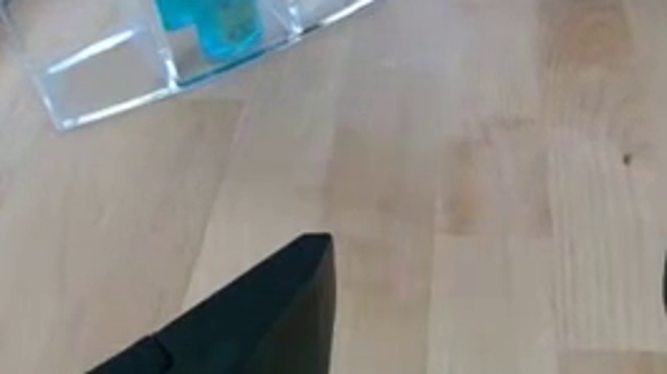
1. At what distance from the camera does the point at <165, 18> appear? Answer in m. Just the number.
0.392
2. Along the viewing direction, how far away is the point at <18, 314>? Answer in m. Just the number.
0.328
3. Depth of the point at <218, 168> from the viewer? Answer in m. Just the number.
0.366
